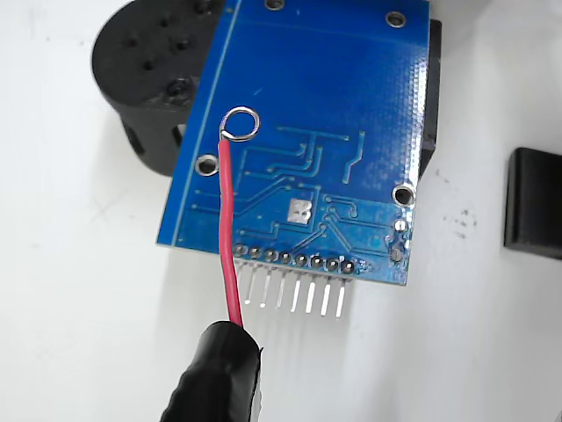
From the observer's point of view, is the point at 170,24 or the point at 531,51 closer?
the point at 170,24

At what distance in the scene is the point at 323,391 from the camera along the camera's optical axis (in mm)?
270

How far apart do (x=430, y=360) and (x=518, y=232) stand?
3.04 inches

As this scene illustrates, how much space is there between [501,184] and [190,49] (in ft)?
0.57

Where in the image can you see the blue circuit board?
(334, 97)

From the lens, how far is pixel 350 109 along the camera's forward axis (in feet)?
0.77

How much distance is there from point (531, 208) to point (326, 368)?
130mm

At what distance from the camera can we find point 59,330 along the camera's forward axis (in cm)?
28.1

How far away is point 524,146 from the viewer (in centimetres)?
31.4

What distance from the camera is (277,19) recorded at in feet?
0.82

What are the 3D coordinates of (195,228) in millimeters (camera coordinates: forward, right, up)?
(216, -37, -5)

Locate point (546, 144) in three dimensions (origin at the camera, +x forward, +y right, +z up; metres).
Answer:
(0.314, 0.141, 0.039)

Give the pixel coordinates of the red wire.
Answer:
[229, 231]

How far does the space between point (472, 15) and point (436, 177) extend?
4.69 inches

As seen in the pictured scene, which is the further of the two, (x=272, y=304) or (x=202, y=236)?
(x=272, y=304)

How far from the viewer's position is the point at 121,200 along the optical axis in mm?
306

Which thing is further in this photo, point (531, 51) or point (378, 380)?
point (531, 51)

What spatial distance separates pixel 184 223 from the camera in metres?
0.22

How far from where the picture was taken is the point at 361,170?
0.742 ft
